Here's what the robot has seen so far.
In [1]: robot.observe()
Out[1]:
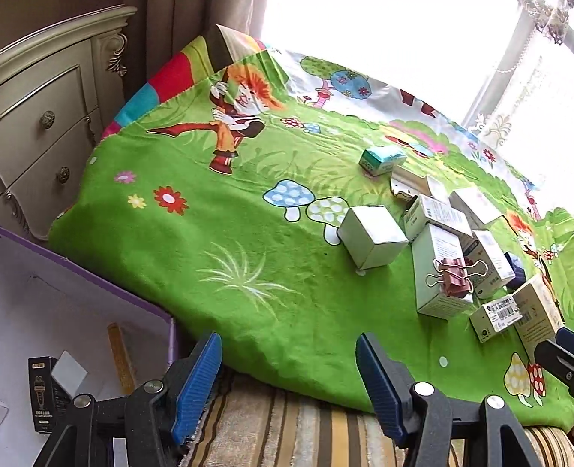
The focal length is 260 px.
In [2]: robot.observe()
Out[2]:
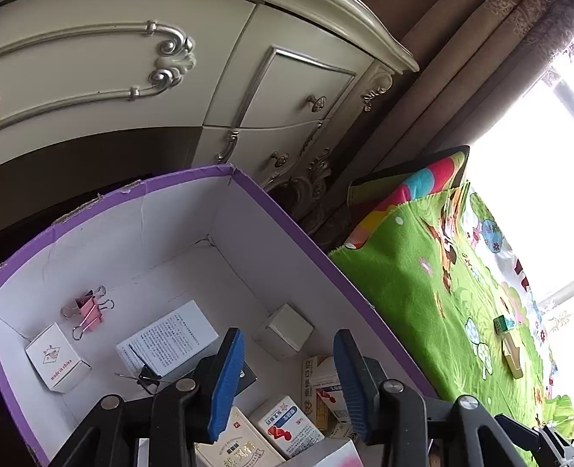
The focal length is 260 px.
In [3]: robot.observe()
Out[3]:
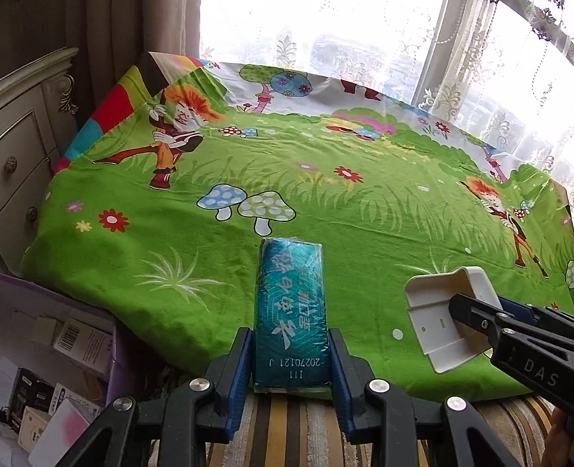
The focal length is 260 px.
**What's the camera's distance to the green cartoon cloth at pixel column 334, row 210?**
11.4 inches

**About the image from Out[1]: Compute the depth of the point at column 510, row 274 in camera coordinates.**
8.4 inches

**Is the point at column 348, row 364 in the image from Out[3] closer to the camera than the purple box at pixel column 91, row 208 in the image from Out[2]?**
yes

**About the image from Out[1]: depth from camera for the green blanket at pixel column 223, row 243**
8.2 inches

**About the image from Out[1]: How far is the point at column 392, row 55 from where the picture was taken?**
20.0 inches

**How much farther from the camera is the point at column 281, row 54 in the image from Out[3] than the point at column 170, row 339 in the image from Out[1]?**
16.2 inches

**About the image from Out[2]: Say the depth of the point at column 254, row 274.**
11.0 inches

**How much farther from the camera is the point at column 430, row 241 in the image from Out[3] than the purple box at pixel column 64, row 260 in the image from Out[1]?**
4.5 inches

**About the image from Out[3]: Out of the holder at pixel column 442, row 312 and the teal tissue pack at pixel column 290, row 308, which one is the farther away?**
the holder

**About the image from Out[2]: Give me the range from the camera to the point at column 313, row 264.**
8.8 inches

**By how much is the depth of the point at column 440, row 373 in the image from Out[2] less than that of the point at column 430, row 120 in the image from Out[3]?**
15.2 inches

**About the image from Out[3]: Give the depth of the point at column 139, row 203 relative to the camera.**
9.7 inches

